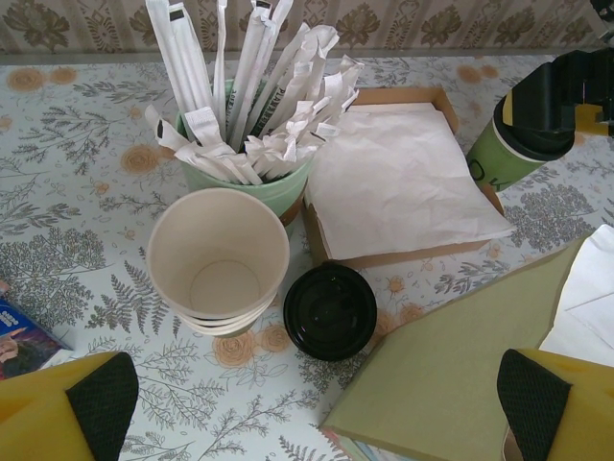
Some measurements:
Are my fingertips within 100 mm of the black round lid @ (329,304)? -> no
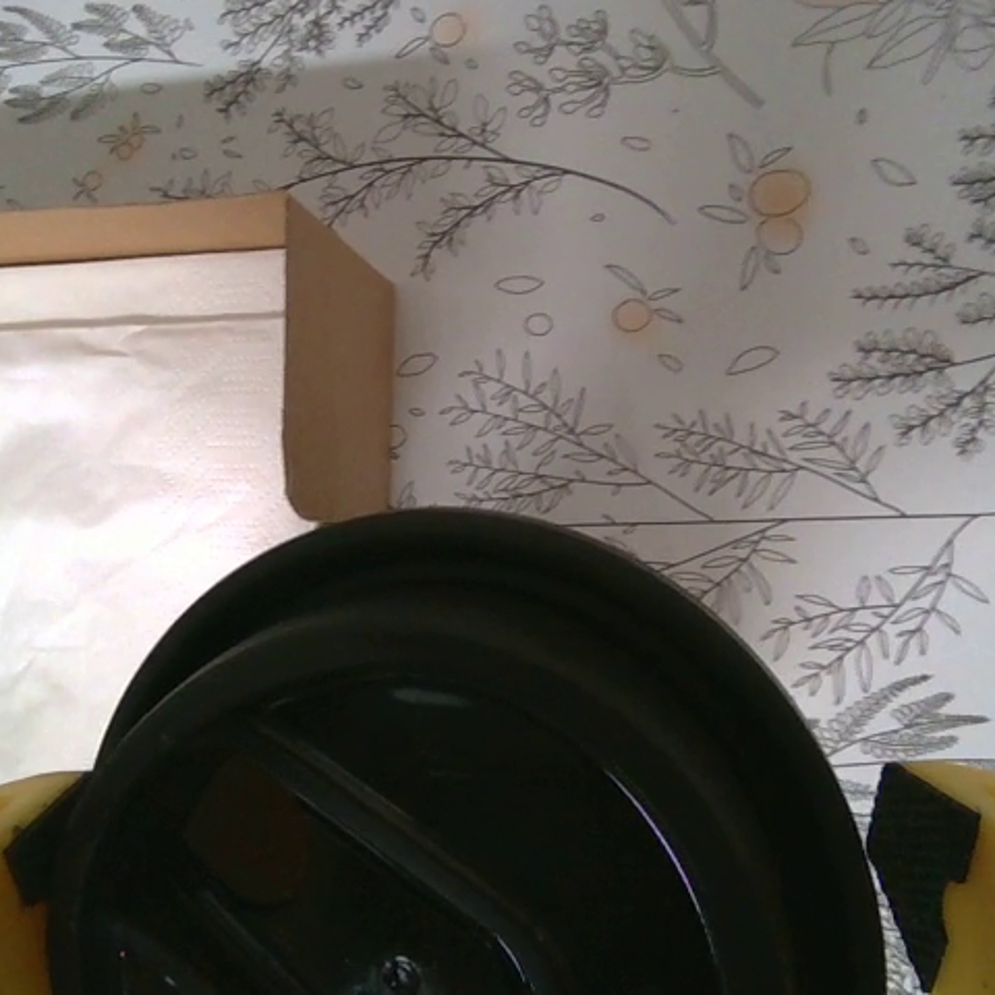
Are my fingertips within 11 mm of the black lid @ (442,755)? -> no
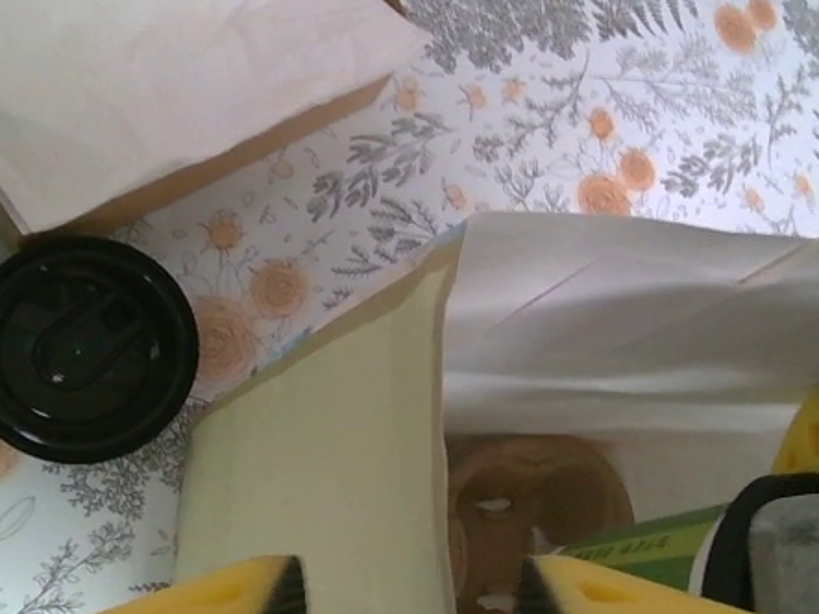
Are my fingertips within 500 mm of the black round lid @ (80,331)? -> yes
